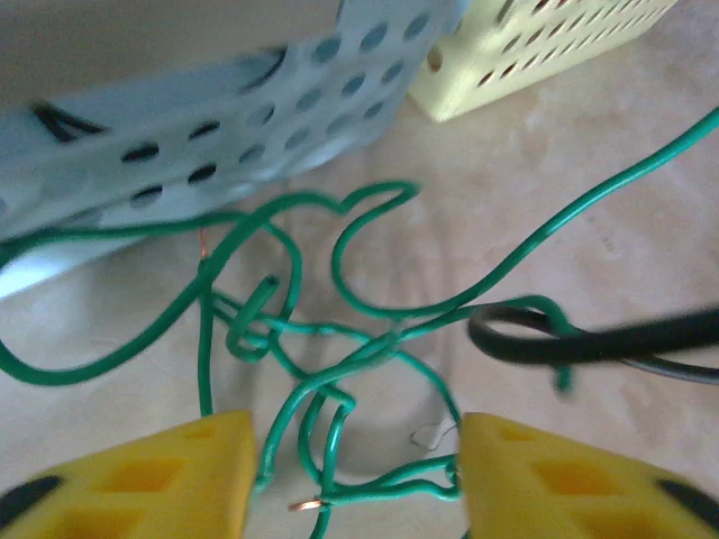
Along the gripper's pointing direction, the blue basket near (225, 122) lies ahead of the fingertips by 3.4 cm.
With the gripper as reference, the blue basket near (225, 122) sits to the left.
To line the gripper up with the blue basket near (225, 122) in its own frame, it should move 2.9 cm left and 5.9 cm up.
